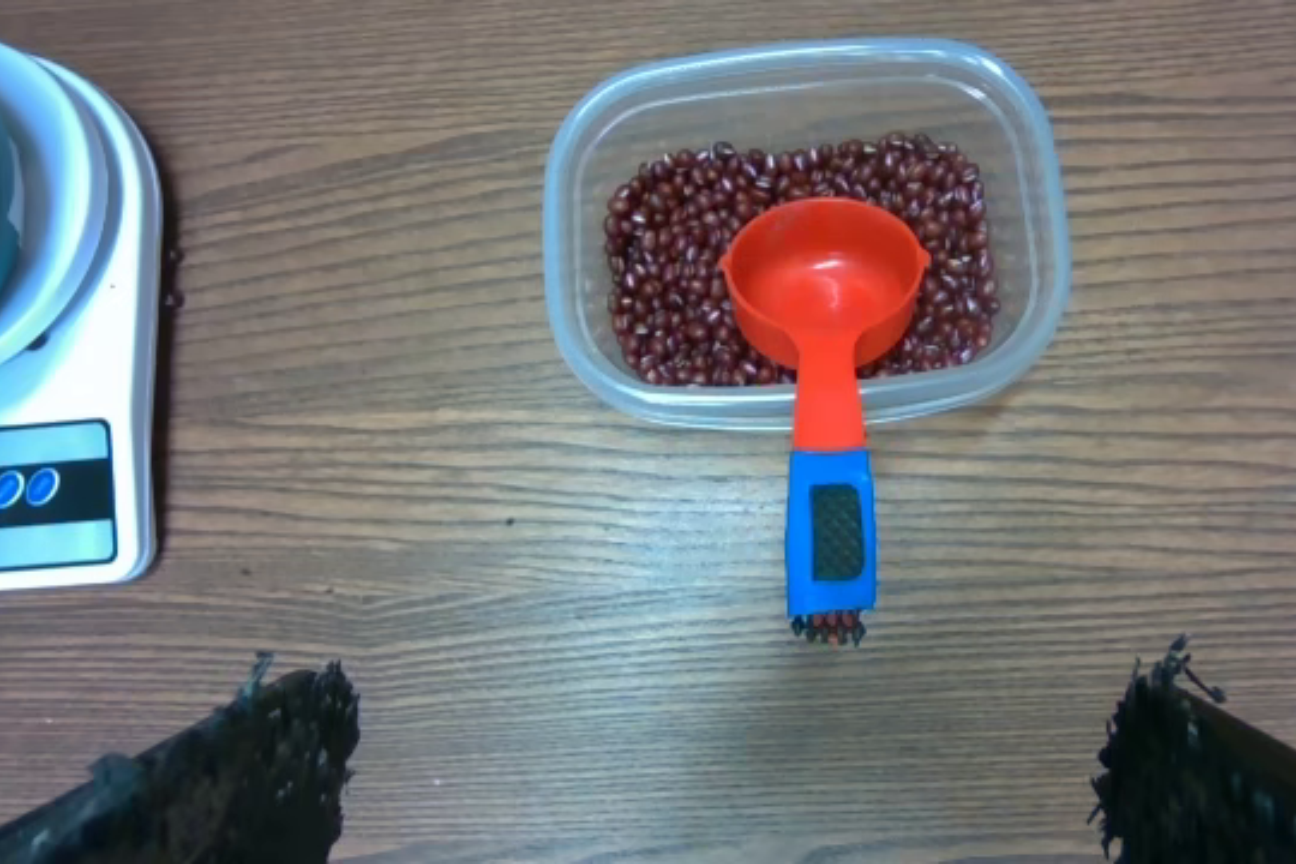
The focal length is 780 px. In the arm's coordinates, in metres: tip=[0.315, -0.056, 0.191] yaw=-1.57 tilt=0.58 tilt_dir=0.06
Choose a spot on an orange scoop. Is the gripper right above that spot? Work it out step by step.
Orange scoop: pixel (824, 262)
Going straight down, the gripper lands at: (763, 601)
Gap right in the image: about 0.022 m
Gap up in the image: about 0.123 m
Image right, in the arm's axes = (cos(yaw), sin(yaw)) = (cos(-1.57), sin(-1.57)) = (0.001, -1.000)
Image up, in the arm's axes = (-sin(yaw), cos(yaw)) = (1.000, 0.001)
Move = gap right * image right + gap up * image up = 0.022 * (0.001, -1.000) + 0.123 * (1.000, 0.001) = (0.123, -0.022) m
New position = tip + move = (0.315, -0.056) + (0.123, -0.022) = (0.438, -0.078) m
Length of the move = sqrt(0.123^2 + (-0.022)^2) = 0.125 m
Lined up (within 0.02 m)? 0.125 >= 0.02, so no
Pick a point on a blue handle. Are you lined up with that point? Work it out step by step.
Blue handle: pixel (829, 541)
Going straight down, the gripper lands at: (763, 601)
Gap right in the image: about 0.018 m
Gap up in the image: about 0.022 m
Image right, in the arm's axes = (cos(yaw), sin(yaw)) = (cos(-1.57), sin(-1.57)) = (0.001, -1.000)
Image up, in the arm's axes = (-sin(yaw), cos(yaw)) = (1.000, 0.001)
Move = gap right * image right + gap up * image up = 0.018 * (0.001, -1.000) + 0.022 * (1.000, 0.001) = (0.022, -0.018) m
New position = tip + move = (0.315, -0.056) + (0.022, -0.018) = (0.337, -0.074) m
Length of the move = sqrt(0.022^2 + (-0.018)^2) = 0.028 m
Lined up (within 0.02 m)? 0.028 >= 0.02, so no
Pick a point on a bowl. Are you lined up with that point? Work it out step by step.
Bowl: pixel (802, 94)
Going straight down, the gripper lands at: (763, 601)
Gap right in the image: about 0.013 m
Gap up in the image: about 0.167 m
Image right, in the arm's axes = (cos(yaw), sin(yaw)) = (cos(-1.57), sin(-1.57)) = (0.001, -1.000)
Image up, in the arm's axes = (-sin(yaw), cos(yaw)) = (1.000, 0.001)
Move = gap right * image right + gap up * image up = 0.013 * (0.001, -1.000) + 0.167 * (1.000, 0.001) = (0.167, -0.013) m
New position = tip + move = (0.315, -0.056) + (0.167, -0.013) = (0.482, -0.069) m
Length of the move = sqrt(0.167^2 + (-0.013)^2) = 0.168 m
Lined up (within 0.02 m)? 0.168 >= 0.02, so no
